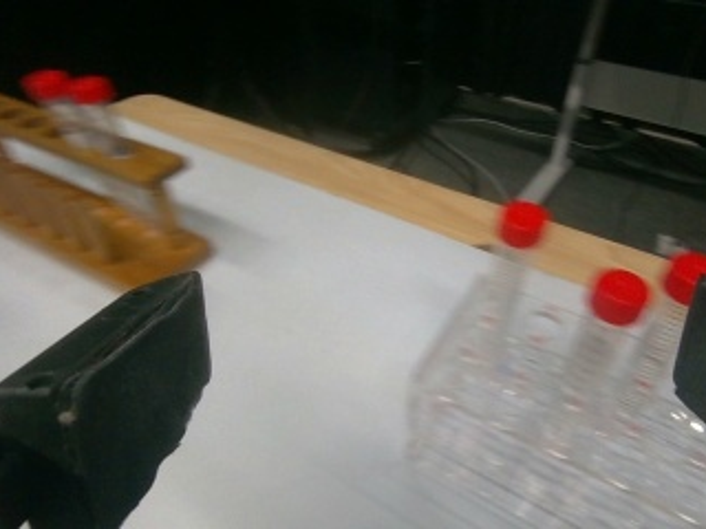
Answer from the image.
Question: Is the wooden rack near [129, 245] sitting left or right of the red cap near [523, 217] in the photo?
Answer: Left.

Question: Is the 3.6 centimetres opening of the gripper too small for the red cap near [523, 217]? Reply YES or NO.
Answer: NO.

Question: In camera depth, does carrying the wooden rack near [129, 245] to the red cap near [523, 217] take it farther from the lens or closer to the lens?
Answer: Closer.

